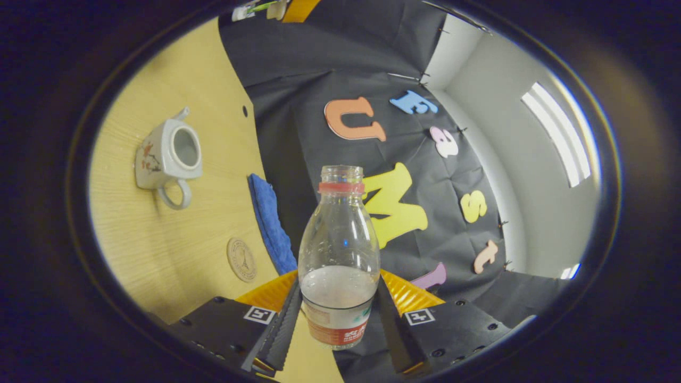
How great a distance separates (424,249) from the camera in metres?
0.720

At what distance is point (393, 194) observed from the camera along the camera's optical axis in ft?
2.560

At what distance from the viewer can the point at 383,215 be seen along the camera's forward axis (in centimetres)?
74.1

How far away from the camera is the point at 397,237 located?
2.358ft

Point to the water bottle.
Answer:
(339, 255)

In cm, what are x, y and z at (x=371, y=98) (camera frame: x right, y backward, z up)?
(19.9, -98.5, 74.5)

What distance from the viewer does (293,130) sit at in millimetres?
779

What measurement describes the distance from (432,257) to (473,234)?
0.408 m

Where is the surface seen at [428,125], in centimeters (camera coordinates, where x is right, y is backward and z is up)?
(61.3, -102.2, 56.4)

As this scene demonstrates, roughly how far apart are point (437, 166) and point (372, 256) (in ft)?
3.287

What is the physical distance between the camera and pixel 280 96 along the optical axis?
0.828 meters

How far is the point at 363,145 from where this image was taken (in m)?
0.840

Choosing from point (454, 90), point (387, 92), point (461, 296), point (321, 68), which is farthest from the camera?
point (454, 90)

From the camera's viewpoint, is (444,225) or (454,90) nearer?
(444,225)

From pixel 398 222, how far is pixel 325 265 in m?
0.697

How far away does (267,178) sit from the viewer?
706mm

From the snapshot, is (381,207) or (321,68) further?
(321,68)

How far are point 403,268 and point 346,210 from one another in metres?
0.711
